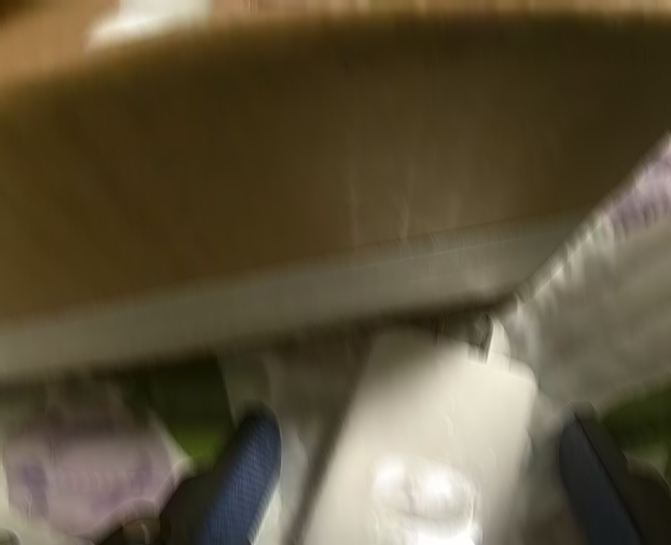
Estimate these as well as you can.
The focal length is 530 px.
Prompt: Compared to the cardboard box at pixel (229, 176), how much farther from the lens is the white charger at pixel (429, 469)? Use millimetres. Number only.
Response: 45

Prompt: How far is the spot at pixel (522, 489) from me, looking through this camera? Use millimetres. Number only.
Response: 101

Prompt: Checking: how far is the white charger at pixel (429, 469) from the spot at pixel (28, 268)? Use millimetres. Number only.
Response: 80

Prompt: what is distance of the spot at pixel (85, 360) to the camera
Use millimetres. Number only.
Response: 107

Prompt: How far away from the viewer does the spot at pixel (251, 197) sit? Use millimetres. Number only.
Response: 59

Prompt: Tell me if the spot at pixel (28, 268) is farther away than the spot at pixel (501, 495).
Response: nope

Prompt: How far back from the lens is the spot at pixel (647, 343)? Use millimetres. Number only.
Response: 107

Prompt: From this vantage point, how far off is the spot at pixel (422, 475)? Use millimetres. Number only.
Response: 98

